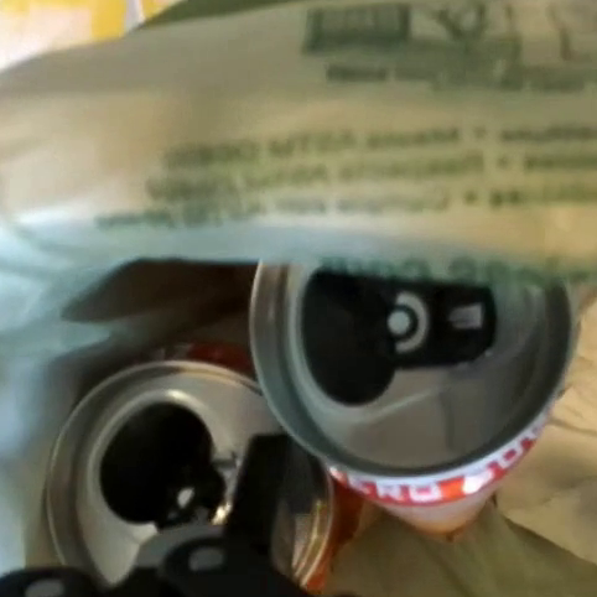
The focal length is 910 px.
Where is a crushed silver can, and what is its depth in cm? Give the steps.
Pixel: (408, 367)
Edge pixels: (264, 391), (548, 413)
Apparent size = √((548 − 264)² + (413 − 391)²) = 285 px
True size ≈ 4.4 cm
Distance from the camera = focal length × true size / apparent size = 910 × 4.4 / 285 = 14.0 cm
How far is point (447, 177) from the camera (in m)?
0.090
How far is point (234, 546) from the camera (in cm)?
11.7
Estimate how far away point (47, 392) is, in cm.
14.8
